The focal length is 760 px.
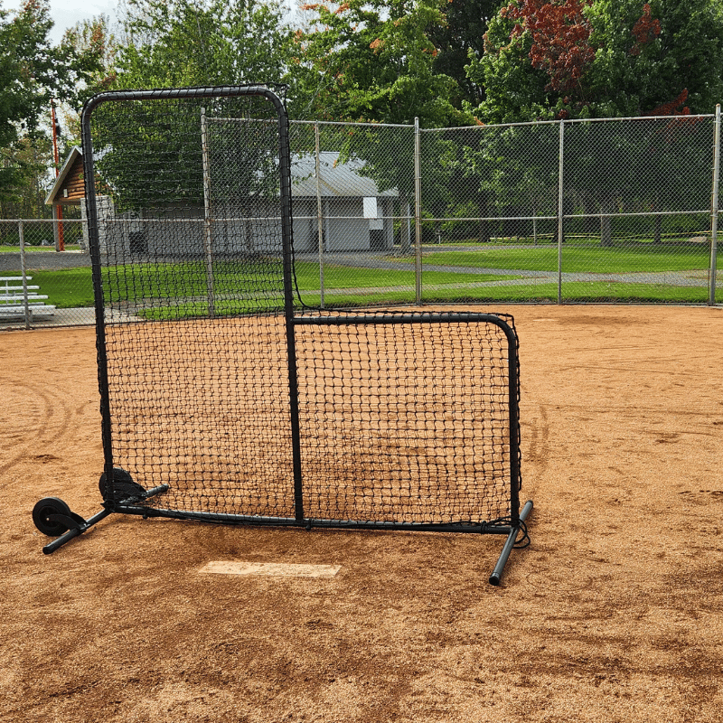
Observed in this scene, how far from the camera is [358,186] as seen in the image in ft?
54.5

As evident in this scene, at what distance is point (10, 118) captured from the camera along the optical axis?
21.3 meters

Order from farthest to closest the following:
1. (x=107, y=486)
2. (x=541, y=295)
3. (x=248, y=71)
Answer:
(x=248, y=71)
(x=541, y=295)
(x=107, y=486)

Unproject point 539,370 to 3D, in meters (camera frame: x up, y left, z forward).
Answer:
(-0.11, -2.02, 8.69)

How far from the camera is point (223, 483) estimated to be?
5.18m

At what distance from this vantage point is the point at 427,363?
9.35 metres

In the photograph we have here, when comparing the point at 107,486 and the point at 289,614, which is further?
the point at 107,486

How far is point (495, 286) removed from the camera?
58.4 ft

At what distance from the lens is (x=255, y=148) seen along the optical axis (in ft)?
25.6

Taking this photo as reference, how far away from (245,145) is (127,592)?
5.43 m

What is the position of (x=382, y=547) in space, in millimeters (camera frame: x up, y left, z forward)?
(-989, -113, 4074)

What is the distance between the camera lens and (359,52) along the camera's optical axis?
23.8m

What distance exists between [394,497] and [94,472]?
226cm

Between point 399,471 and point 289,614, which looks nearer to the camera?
point 289,614

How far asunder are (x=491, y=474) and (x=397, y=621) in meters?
2.08

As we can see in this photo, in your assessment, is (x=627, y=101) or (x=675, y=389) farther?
(x=627, y=101)

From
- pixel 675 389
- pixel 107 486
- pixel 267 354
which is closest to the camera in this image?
pixel 107 486

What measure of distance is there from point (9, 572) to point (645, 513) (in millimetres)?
3449

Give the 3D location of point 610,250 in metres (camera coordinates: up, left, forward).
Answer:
(2.57, -5.78, 17.77)

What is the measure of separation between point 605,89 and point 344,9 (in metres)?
8.51

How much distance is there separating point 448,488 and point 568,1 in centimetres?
2304

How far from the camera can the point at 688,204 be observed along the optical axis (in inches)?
634

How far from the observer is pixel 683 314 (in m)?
13.4
